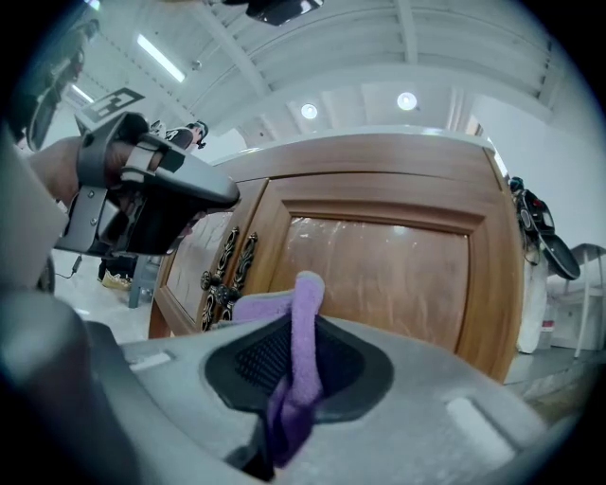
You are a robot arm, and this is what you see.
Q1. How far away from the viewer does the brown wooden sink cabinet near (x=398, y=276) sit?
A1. roughly 9.6 centimeters

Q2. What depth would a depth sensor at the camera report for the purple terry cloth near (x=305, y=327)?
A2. roughly 8.8 centimeters

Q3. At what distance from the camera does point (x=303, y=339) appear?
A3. roughly 8.4 centimeters

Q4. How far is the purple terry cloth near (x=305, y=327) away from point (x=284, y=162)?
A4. roughly 19.9 centimeters

